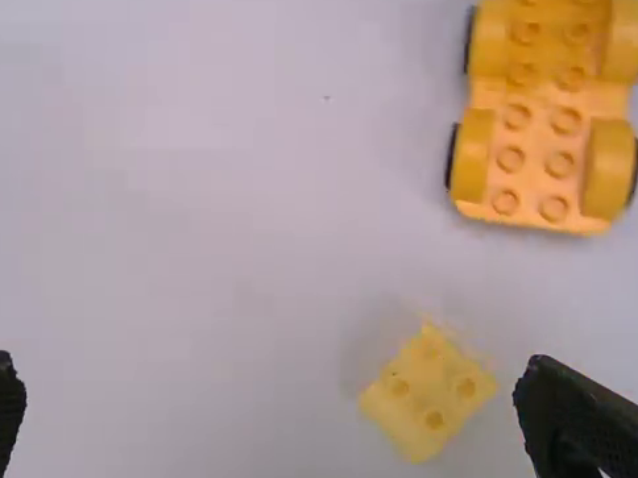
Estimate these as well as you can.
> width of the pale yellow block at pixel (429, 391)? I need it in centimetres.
4.4 centimetres
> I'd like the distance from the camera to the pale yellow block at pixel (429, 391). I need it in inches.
7.3 inches
